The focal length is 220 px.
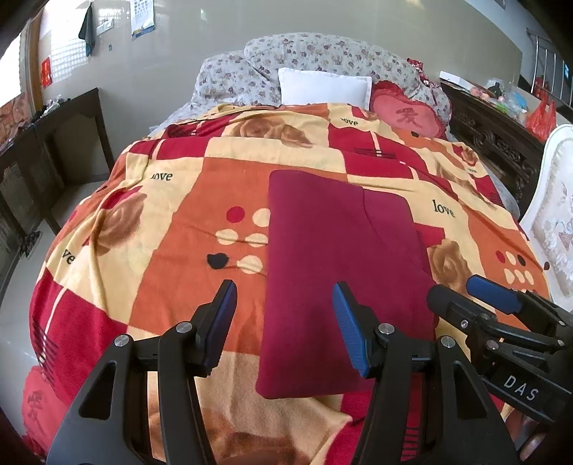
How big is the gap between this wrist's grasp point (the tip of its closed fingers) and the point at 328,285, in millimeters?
65

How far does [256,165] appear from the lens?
36.8 centimetres

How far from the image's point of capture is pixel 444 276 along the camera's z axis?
0.250 m

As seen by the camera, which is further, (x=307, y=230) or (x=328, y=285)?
(x=307, y=230)

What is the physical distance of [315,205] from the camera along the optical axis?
0.247 metres

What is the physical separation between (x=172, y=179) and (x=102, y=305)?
248 mm

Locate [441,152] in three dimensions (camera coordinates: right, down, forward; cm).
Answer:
(50.7, -26.4, 53.9)

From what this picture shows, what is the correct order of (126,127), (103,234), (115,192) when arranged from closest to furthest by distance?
1. (103,234)
2. (115,192)
3. (126,127)

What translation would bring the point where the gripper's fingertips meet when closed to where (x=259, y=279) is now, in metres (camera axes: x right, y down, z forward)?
(-0.028, 0.018, 0.119)

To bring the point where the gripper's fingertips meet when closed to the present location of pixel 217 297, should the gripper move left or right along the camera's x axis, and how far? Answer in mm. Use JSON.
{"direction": "left", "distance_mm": 31}

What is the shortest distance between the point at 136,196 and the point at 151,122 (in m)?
1.309

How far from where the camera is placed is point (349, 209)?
9.91 inches

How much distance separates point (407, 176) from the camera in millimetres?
348

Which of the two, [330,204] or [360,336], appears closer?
[360,336]

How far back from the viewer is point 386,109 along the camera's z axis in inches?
30.85

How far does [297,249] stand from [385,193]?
6.33 inches

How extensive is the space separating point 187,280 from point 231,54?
1.050 meters

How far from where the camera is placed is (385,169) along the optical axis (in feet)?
1.180

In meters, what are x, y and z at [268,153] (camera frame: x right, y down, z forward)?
(-0.027, -0.143, 0.373)

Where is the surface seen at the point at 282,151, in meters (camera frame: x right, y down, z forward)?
(-0.001, -0.148, 0.376)

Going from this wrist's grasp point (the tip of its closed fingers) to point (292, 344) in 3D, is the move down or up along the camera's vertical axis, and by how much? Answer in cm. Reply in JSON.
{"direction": "down", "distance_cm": 4.8}

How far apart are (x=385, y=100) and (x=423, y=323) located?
3.257 feet

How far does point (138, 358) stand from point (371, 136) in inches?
24.62

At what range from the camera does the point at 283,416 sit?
0.149 metres

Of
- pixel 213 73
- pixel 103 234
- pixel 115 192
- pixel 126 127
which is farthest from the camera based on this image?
pixel 126 127

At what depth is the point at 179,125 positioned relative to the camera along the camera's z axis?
551 mm

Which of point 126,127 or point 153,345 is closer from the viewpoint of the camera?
point 153,345
